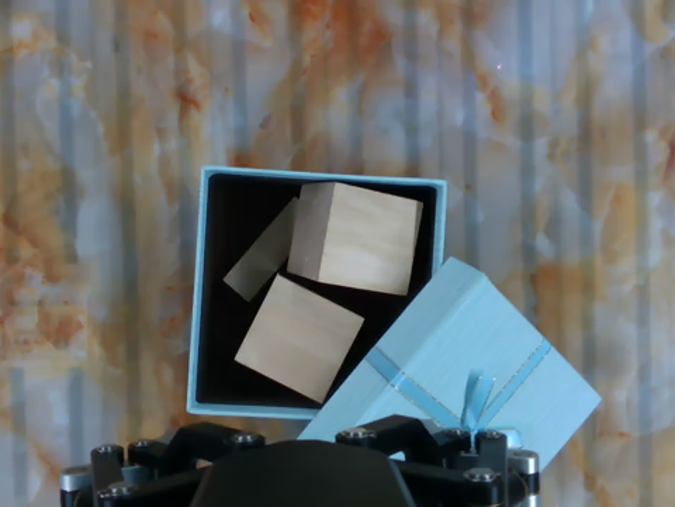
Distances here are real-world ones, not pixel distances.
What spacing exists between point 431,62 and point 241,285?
0.198 metres

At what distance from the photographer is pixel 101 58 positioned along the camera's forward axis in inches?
17.38

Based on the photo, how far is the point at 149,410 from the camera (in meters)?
0.435

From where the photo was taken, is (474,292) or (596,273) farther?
(596,273)

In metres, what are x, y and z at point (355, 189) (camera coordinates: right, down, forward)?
(0.010, -0.037, 0.369)

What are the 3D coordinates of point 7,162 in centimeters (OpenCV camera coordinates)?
(-23.3, -6.4, 44.1)

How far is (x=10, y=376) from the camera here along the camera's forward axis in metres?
0.438

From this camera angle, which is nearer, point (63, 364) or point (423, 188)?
point (423, 188)

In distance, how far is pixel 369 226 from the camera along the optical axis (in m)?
0.370

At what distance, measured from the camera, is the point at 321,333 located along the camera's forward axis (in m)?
0.377

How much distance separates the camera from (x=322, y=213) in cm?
37.5

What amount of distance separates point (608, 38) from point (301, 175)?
0.231 m

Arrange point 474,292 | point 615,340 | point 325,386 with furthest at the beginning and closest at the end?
point 615,340 → point 325,386 → point 474,292

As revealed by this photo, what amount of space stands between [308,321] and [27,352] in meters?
0.212

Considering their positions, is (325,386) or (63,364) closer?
(325,386)

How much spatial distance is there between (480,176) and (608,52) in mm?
116

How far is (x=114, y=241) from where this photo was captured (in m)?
0.439

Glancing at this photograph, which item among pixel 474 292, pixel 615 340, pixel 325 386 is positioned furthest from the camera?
pixel 615 340

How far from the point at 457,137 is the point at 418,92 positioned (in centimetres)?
4.1

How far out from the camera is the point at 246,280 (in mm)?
422

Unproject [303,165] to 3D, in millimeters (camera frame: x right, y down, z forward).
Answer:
(-24, -61, 437)

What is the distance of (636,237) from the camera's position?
1.418 ft

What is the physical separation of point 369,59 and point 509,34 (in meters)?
0.095
